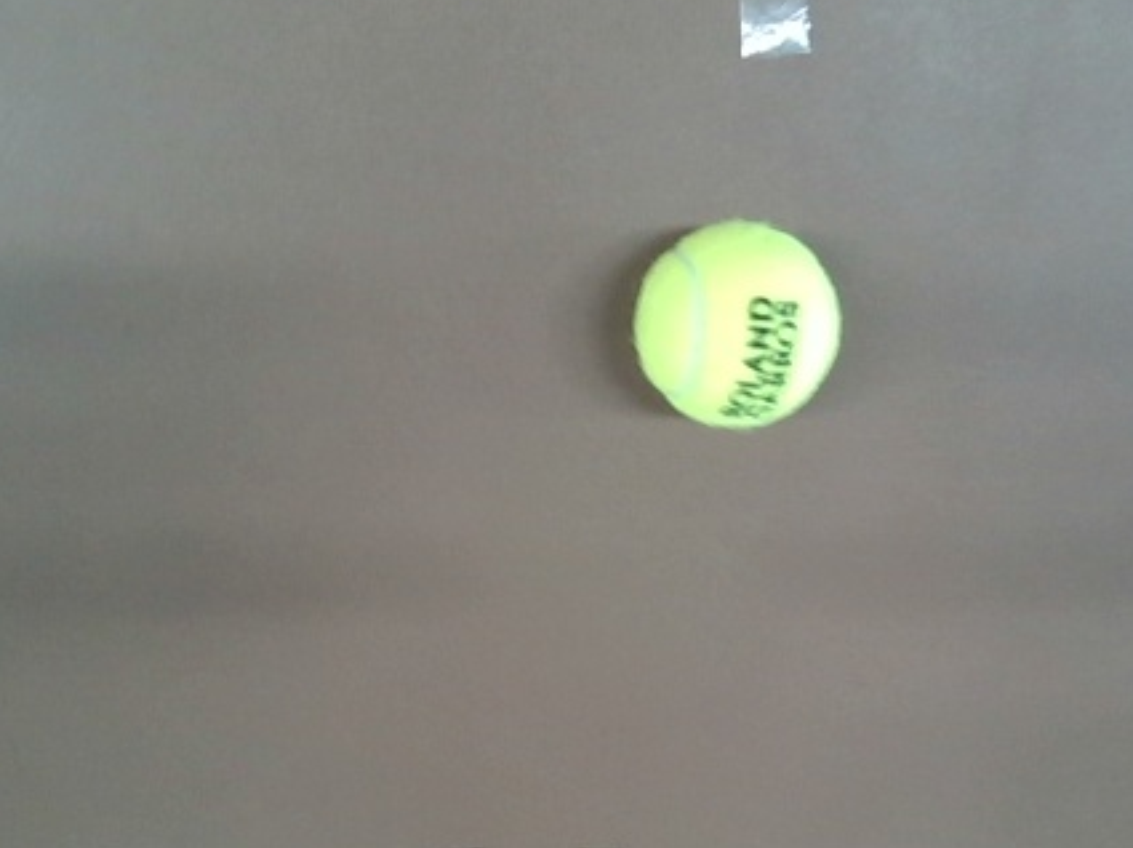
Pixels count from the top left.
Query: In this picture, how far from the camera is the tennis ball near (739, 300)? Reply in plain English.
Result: The tennis ball near (739, 300) lies at roughly 32.3 centimeters from the camera.
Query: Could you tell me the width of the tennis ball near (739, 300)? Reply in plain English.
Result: From the image, the width of the tennis ball near (739, 300) is estimated at 6.6 centimeters.
